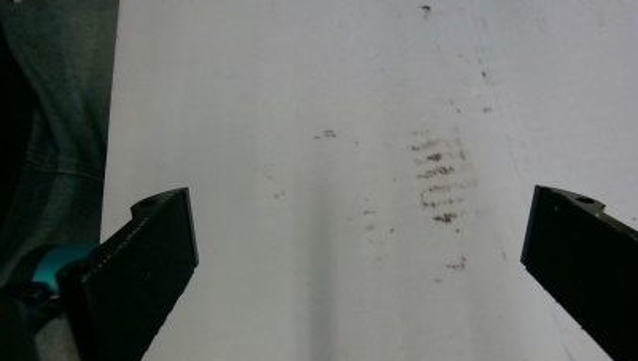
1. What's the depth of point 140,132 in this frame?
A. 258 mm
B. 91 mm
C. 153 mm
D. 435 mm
A
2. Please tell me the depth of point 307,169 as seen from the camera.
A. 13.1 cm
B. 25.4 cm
B
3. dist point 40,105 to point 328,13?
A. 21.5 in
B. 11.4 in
B
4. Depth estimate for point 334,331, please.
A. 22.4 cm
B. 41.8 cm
A
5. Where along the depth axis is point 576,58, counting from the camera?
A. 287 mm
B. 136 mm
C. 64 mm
A
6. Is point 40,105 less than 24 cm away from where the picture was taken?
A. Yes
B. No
B
